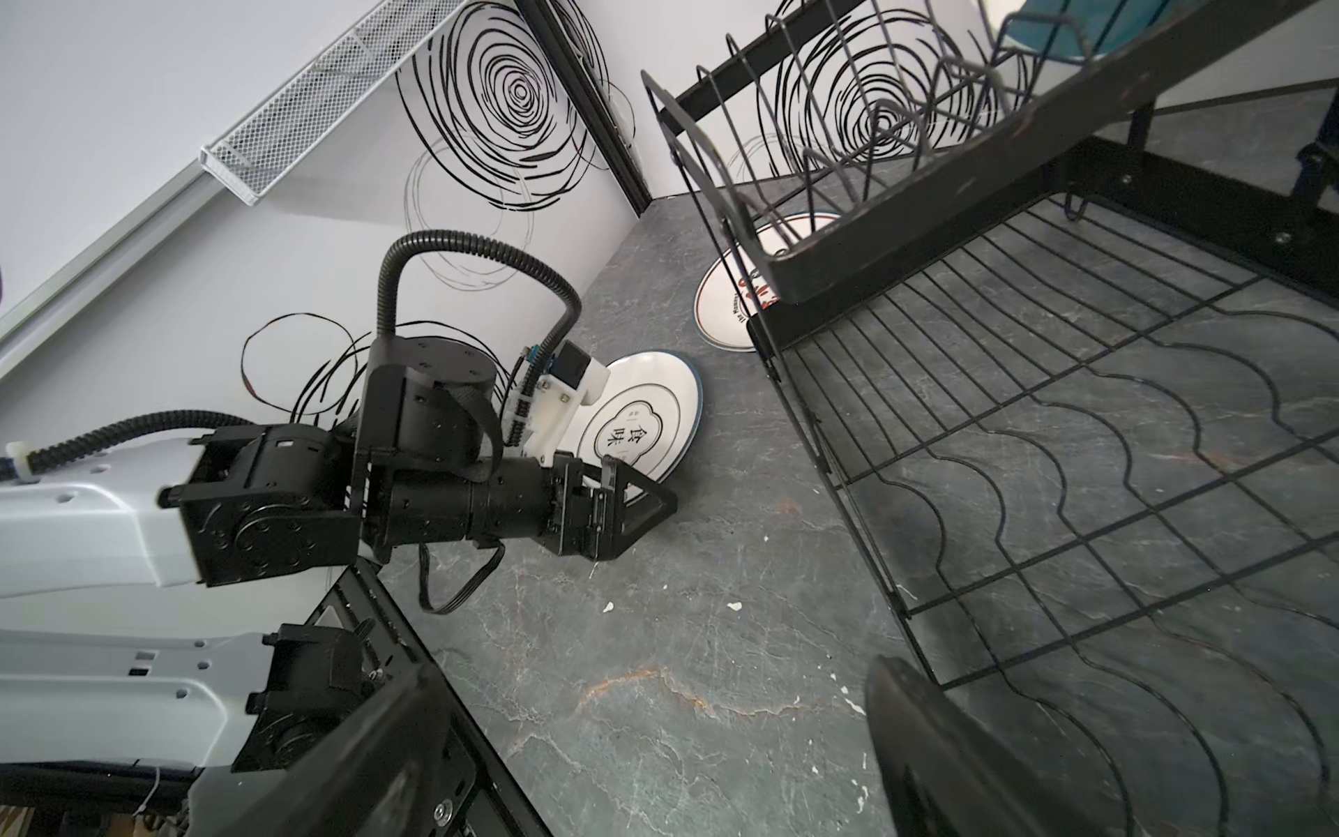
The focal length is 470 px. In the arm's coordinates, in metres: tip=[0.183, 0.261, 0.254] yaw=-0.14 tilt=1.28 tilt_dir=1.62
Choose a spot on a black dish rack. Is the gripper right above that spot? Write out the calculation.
Black dish rack: at (1048, 338)
Spot straight below the gripper: (890, 806)
Error right in the image ~ 0.187 m
Error up in the image ~ 0.229 m
Image right, in the arm's axes = (cos(yaw), sin(yaw)) = (cos(-0.14), sin(-0.14)) = (0.990, -0.140)
Image up, in the arm's axes = (-sin(yaw), cos(yaw)) = (0.140, 0.990)
Move = error right * image right + error up * image up = 0.187 * (0.990, -0.140) + 0.229 * (0.140, 0.990) = (0.217, 0.201) m
New position = tip + move = (0.183, 0.261) + (0.217, 0.201) = (0.400, 0.462) m
Distance to move = sqrt(0.217**2 + 0.201**2) = 0.296 m
Lined up (within 0.02 m)? 0.296 >= 0.02, so no
